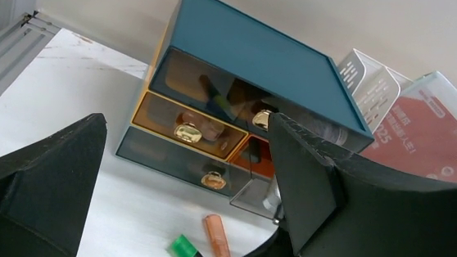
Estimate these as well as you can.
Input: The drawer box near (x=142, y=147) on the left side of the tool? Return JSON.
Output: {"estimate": true}
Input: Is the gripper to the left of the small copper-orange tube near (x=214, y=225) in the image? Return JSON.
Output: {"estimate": true}
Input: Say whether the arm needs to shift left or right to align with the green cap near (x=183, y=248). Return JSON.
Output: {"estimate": "left"}
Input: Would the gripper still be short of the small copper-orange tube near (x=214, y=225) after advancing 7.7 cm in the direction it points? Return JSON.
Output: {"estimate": false}
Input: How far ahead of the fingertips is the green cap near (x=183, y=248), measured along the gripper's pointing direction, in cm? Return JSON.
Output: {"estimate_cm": 2.0}
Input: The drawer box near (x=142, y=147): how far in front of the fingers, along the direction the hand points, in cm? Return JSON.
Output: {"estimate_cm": 15.8}
